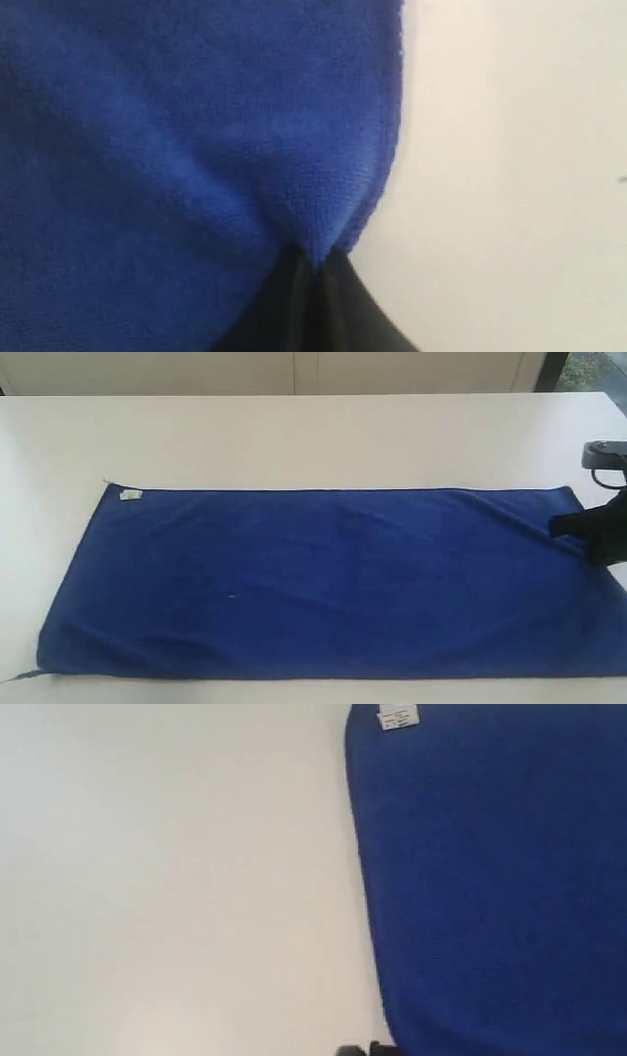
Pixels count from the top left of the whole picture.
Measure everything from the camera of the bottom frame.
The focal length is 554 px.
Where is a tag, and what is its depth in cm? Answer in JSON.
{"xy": [395, 715], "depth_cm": 39.0}
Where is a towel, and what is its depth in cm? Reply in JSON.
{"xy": [542, 908], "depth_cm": 34.3}
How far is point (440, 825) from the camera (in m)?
0.361
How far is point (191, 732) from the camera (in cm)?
40.5
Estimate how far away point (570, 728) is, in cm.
37.4
